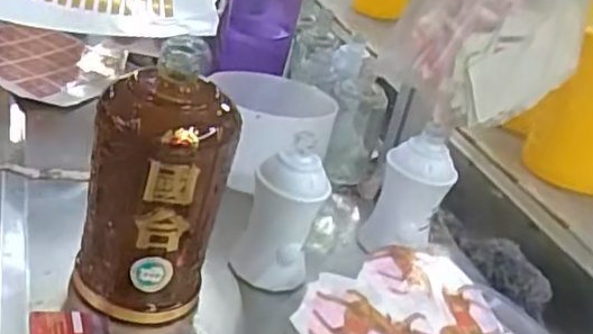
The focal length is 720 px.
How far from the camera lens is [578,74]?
0.695 m

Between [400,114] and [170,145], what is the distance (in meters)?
0.328

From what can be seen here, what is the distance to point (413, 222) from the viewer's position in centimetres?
60.8

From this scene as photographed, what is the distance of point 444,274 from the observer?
0.602 m

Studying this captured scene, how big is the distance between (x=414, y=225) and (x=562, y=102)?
0.209 meters

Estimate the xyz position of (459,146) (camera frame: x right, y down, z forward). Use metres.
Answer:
(0.151, -0.020, 0.717)

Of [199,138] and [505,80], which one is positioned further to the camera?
[505,80]

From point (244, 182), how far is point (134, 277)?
168 mm

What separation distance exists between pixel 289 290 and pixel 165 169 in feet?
0.571

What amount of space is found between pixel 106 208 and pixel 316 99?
27.2 cm

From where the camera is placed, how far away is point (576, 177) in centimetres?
74.1

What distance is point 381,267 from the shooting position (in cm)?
58.0

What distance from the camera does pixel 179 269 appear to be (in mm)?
475

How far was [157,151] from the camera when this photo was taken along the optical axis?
43.0 cm

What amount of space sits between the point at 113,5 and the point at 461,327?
457 mm

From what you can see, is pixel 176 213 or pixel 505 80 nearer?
pixel 176 213

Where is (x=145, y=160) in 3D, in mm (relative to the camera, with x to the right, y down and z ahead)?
(-94, -4, 436)

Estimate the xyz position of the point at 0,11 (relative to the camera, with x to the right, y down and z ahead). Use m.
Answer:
(-0.292, -0.152, 0.665)

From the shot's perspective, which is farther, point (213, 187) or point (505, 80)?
point (505, 80)

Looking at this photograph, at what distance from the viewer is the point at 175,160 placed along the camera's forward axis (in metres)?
0.432

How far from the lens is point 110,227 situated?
0.463 metres
